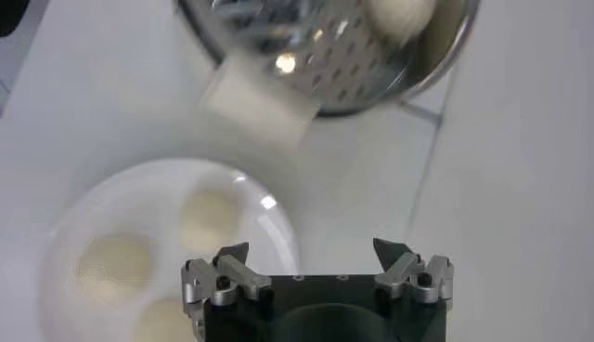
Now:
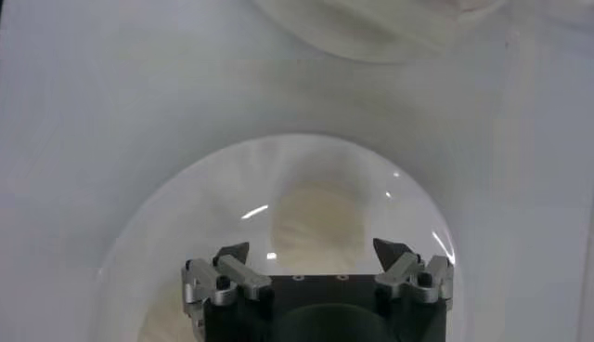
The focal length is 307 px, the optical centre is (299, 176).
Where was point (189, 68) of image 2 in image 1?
[144, 104]
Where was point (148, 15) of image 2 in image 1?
[124, 67]
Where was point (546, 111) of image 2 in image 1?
[381, 172]
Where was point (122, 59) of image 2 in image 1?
[100, 91]
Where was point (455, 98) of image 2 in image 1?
[320, 153]
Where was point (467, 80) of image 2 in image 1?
[330, 143]
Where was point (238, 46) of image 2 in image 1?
[179, 96]
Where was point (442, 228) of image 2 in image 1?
[288, 233]
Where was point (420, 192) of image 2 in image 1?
[278, 208]
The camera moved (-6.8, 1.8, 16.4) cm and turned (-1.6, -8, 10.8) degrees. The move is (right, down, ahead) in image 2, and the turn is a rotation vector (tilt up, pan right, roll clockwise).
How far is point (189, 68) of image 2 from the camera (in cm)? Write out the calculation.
In image 1: (144, 104)
Lens distortion: small
Corrected for the turn = (144, 104) rotated by (1.6, 8, -10.8) degrees = (183, 124)
Disparity in y = 124 − 68 = 56 px
Pixels from centre = 124 − 176 = -52 px
Depth = (focal length × move down − pixels from centre × move ahead) / disparity = (307 × 1.8 − (-52) × 16.4) / 56 = (552.6 − (-852.8)) / 56 = 1405.4 / 56 = 25.1 cm
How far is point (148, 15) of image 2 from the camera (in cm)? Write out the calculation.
In image 1: (124, 67)
Lens distortion: small
Corrected for the turn = (124, 67) rotated by (1.6, 8, -10.8) degrees = (159, 94)
Disparity in y = 94 − 15 = 79 px
Pixels from centre = 94 − 176 = -82 px
Depth = (focal length × move down − pixels from centre × move ahead) / disparity = (307 × 1.8 − (-82) × 16.4) / 79 = (552.6 − (-1344.8)) / 79 = 1897.4 / 79 = 24.0 cm
